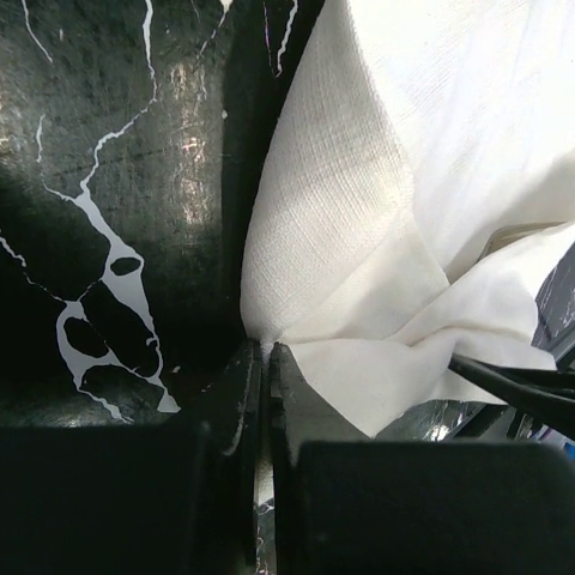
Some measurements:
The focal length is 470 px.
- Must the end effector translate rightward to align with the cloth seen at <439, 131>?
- Yes
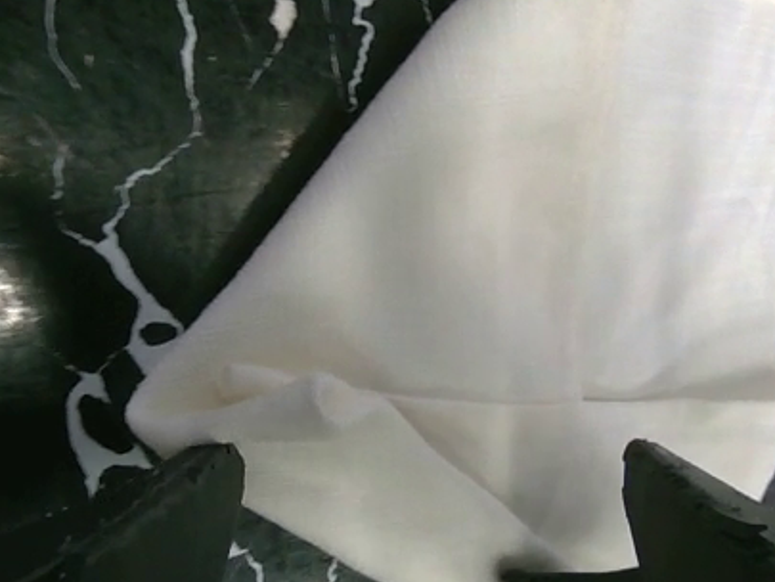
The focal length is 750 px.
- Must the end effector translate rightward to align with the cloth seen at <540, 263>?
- Yes
